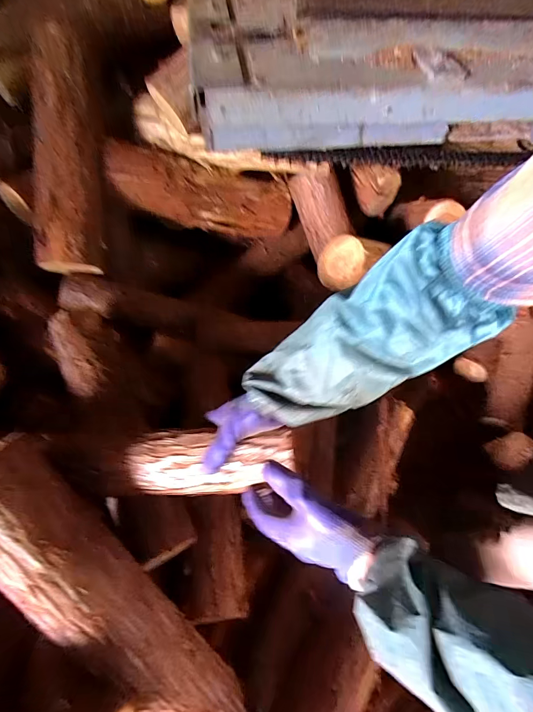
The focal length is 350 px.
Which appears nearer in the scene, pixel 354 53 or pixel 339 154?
pixel 354 53

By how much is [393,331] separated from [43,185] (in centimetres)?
81.0

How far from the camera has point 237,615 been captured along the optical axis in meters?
0.543

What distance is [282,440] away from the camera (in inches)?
17.42

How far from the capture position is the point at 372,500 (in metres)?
0.748

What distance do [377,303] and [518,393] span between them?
1.026m

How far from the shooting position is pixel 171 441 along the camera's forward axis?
1.534 feet

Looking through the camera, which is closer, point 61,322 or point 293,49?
point 293,49

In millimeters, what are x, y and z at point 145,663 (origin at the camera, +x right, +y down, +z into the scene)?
(-144, 366, 412)

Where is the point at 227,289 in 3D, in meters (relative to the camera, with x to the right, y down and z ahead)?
(-0.119, -0.203, 1.062)

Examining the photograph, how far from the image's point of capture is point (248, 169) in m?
0.945

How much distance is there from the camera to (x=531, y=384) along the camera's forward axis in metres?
1.047

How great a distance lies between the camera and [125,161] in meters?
0.811

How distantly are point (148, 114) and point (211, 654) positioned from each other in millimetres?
1114

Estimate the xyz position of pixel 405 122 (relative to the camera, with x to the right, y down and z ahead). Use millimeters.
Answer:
(177, -296, 441)

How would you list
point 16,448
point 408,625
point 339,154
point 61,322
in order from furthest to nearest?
1. point 61,322
2. point 339,154
3. point 16,448
4. point 408,625

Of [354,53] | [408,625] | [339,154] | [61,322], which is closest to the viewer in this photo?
[408,625]

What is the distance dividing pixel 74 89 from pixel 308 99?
0.666m

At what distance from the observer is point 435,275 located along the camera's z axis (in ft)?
0.884

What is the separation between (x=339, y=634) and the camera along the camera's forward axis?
63.2 cm

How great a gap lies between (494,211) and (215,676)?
2.062ft

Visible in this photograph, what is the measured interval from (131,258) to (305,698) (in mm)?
1006

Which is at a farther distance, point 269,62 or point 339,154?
point 339,154
